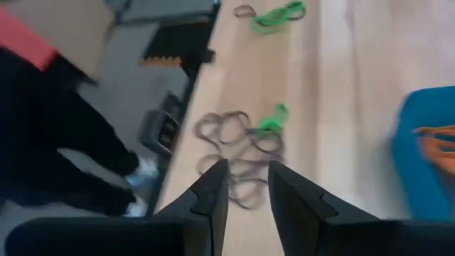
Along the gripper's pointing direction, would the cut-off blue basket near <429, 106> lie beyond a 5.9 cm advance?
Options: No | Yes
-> Yes
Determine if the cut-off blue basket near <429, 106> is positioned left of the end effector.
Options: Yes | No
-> No
